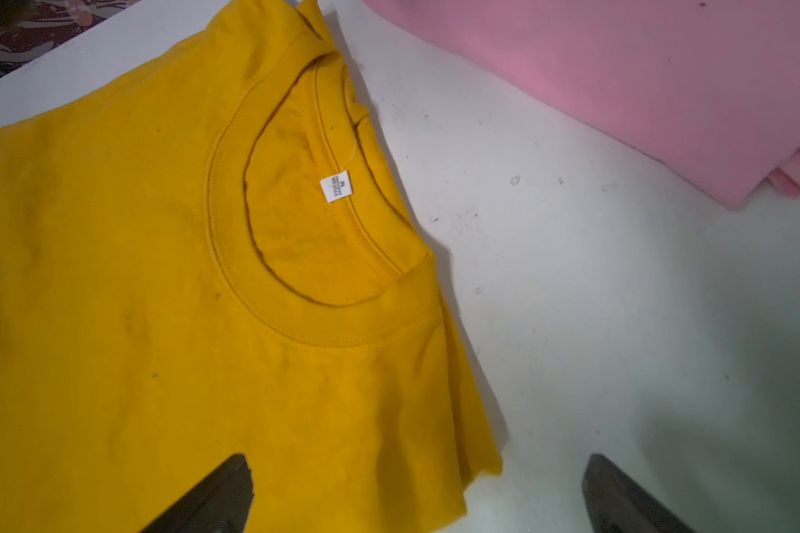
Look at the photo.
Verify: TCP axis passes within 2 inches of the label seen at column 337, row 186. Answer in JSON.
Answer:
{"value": false}
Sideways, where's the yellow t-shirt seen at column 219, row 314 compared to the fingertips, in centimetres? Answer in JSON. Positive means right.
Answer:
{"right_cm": -10.2}
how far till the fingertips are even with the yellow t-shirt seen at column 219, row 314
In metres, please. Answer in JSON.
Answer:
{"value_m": 0.083}
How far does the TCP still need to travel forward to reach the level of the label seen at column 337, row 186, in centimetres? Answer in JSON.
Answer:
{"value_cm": 11.9}
